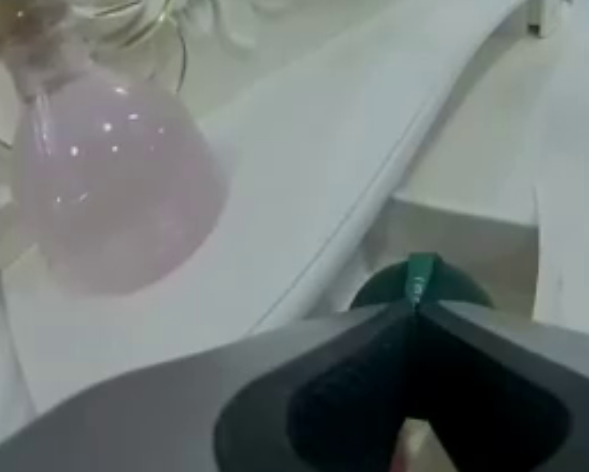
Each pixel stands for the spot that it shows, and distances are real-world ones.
The straight-line distance between the spot at pixel <553, 172> and the spot at pixel <312, 143> is 18.4 cm.
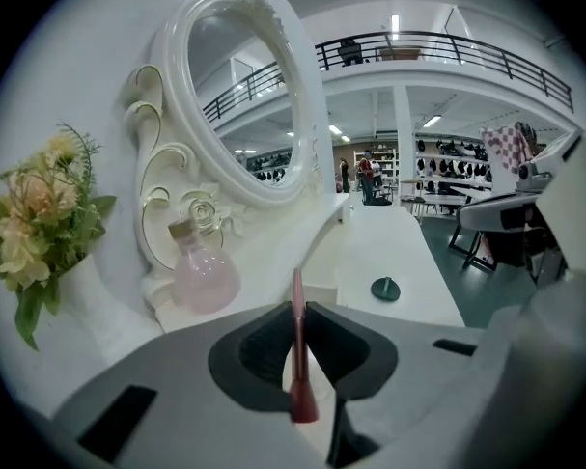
The straight-line distance between the green lid at <384, 289> and the pencil at <298, 346> is 21.3 cm.
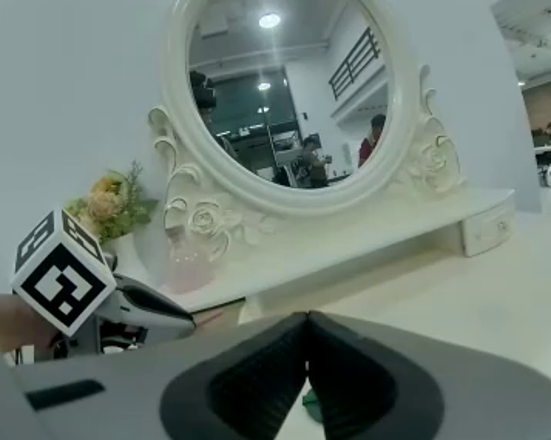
The straight-line distance between the flowers at <113, 206> and the spot at pixel <490, 110> is 94.7 cm.
